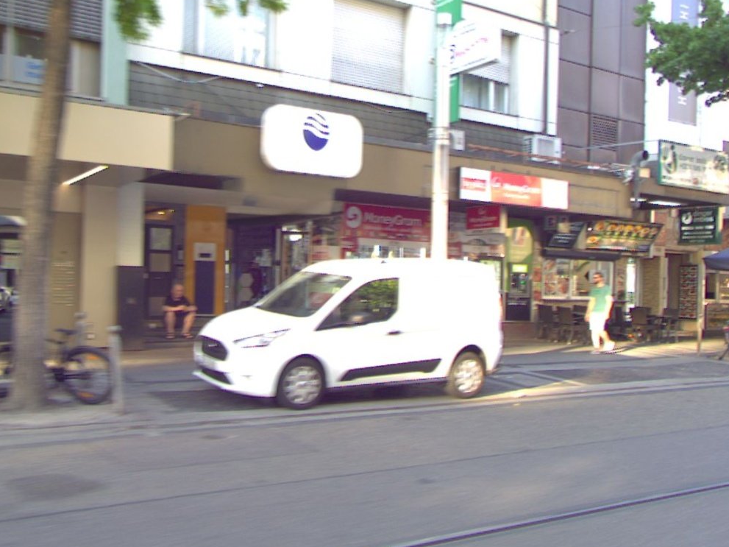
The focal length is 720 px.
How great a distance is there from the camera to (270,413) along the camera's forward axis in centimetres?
823

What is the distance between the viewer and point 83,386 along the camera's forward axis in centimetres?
830

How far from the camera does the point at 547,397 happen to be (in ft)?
33.7

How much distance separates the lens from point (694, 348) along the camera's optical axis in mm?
17774

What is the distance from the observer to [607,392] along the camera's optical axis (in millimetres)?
10846

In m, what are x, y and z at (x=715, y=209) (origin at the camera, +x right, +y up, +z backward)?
(10.44, 1.84, -23.93)

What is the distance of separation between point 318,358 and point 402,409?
46.5 inches

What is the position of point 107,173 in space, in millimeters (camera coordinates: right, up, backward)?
(-4538, 1703, -12299)

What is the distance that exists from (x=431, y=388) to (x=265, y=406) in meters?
2.95

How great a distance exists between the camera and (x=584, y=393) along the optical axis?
10.8 metres

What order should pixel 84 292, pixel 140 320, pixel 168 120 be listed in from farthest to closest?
pixel 140 320, pixel 84 292, pixel 168 120

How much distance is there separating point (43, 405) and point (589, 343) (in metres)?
12.6

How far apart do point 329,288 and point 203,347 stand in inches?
99.4

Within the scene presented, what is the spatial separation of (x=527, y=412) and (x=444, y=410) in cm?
95

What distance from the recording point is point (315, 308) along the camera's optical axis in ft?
29.4

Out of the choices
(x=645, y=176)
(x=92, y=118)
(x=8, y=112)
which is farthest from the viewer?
(x=645, y=176)

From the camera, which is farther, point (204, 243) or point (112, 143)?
point (204, 243)

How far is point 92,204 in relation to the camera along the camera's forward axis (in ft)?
40.0

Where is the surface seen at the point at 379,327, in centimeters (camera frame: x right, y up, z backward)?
(17, -68, -946)

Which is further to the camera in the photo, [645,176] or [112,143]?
[645,176]

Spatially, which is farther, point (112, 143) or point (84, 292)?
point (84, 292)

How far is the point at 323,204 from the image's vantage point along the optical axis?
1548cm

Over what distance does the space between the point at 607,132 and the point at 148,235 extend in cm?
1275
